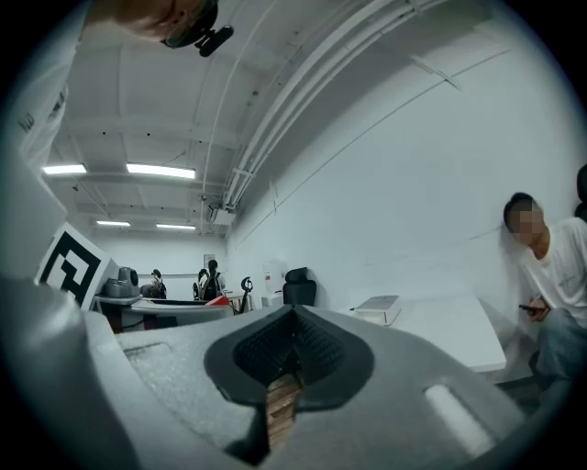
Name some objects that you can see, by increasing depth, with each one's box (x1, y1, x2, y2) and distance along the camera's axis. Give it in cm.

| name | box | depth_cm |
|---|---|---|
| white box | [354, 296, 401, 326] | 56.6 |
| black office chair | [282, 267, 316, 307] | 145.6 |
| white box | [261, 293, 283, 308] | 158.7 |
| black office chair | [235, 276, 253, 315] | 174.0 |

